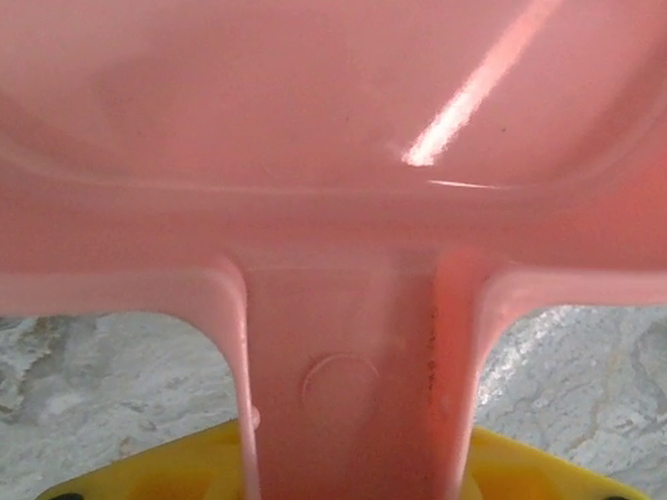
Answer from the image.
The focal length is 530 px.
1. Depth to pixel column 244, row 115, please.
Roughly 3.3 inches from the viewpoint.
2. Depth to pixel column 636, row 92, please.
Roughly 3.3 inches from the viewpoint.
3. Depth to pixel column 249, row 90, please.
Roughly 3.3 inches from the viewpoint.
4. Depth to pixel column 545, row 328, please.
Roughly 8.2 inches from the viewpoint.
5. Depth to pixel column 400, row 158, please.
Roughly 3.4 inches from the viewpoint.
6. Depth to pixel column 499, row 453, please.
Roughly 2.9 inches from the viewpoint.
